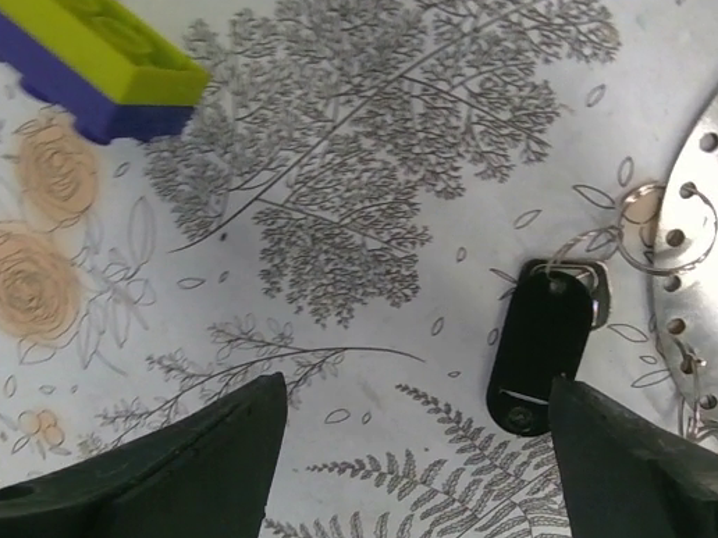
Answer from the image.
required jaw opening for the black key tag seen at (551,305): 2.2 centimeters
the black key tag seen at (551,305) camera depth: 15.5 centimeters
